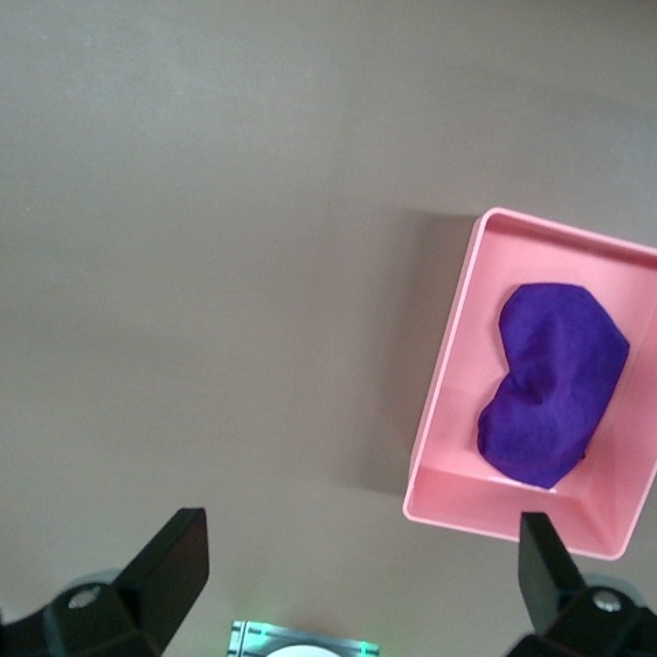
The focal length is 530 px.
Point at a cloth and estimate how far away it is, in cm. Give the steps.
Location: (553, 383)
Edges: (526, 484), (576, 286)
Span in pixels = √((576 - 526)² + (484 - 286)²) = 204 px
Real span ≈ 23.5 cm
Depth = focal length × real span / span in pixels = 530 × 23.5 / 204 = 61.1 cm
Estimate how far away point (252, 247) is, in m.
0.56
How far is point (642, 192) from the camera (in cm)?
55.7
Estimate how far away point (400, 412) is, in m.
0.61
